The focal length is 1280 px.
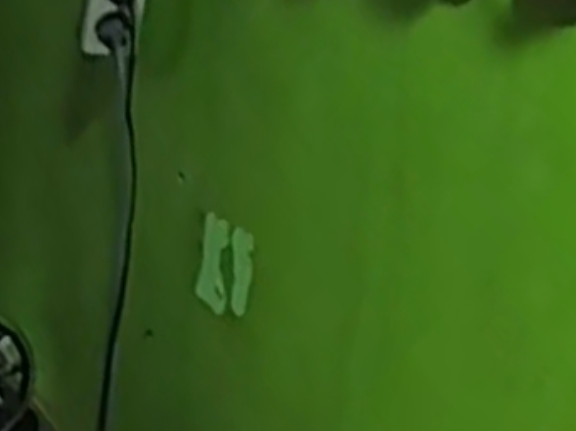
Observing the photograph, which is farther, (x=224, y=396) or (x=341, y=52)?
(x=224, y=396)

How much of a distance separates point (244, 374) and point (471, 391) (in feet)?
1.073

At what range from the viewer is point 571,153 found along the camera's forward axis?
2.447ft

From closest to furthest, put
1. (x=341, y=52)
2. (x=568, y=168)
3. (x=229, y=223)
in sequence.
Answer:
(x=568, y=168)
(x=341, y=52)
(x=229, y=223)

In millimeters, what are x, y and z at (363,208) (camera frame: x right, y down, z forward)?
(55, -5, 945)

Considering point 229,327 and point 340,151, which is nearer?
point 340,151

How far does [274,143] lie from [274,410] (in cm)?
23.3

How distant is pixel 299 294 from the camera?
3.498 feet

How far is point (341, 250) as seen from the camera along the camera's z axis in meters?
0.987

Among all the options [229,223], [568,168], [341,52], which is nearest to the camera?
[568,168]

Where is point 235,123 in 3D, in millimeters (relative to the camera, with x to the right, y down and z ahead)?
(-44, -79, 1089)

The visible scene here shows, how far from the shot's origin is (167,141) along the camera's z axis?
1.161m

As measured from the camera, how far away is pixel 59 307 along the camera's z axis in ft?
4.877

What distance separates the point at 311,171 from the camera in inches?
40.10

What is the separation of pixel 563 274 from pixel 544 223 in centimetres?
3.1

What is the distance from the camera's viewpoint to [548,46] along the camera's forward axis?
731mm

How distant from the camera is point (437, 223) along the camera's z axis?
867 mm

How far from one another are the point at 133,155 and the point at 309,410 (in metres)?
0.296

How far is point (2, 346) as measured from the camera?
113.6 cm

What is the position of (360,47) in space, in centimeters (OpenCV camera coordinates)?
(5.2, -12.1, 92.8)

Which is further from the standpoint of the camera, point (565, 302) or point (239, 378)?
point (239, 378)

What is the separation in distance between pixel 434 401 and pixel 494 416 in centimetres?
6.3

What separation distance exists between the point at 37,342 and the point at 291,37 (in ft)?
2.025
